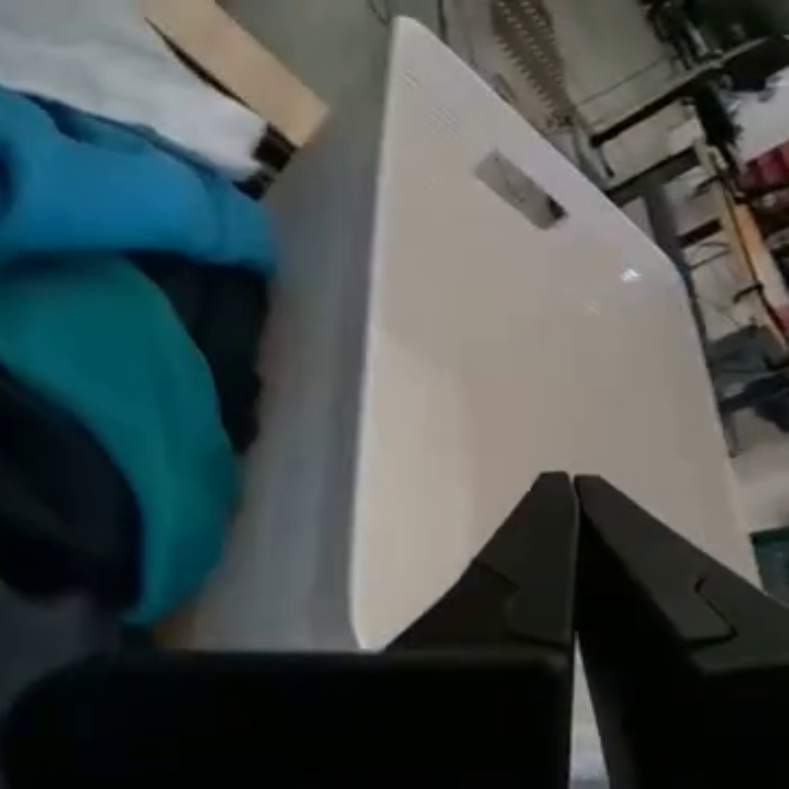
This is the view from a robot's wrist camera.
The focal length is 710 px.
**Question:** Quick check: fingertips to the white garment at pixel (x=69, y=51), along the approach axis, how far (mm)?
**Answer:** Approx. 171 mm

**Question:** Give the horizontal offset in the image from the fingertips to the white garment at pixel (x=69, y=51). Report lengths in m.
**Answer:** Left: 0.161 m

